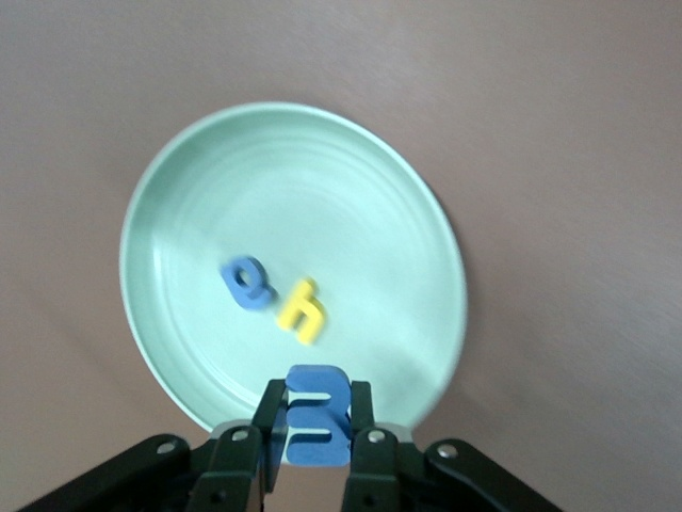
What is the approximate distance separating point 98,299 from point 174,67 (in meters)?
0.167

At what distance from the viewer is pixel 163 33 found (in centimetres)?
24.2

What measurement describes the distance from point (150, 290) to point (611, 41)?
0.917 feet

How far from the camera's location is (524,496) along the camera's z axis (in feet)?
0.304

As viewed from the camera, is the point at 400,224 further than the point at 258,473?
Yes

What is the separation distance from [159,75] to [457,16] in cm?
17.4

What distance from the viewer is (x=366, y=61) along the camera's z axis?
8.45 inches

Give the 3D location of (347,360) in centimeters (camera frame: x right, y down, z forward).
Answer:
(0.2, 5.8, 24.1)

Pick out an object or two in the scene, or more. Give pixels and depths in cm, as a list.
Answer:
- green plate (299, 181): 23.0 cm
- small blue lowercase letter (321, 387): 14.4 cm

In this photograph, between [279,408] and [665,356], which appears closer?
[279,408]

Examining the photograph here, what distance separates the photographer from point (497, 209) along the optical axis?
0.692 ft

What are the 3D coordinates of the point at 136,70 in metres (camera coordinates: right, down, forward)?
(-0.127, -0.116, 0.251)

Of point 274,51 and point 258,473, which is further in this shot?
point 274,51

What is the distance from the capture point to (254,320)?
25.5cm

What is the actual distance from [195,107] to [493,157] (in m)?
0.173

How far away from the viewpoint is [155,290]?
26.0 centimetres

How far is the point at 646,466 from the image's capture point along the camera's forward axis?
0.705 ft

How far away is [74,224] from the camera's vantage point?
0.937 ft
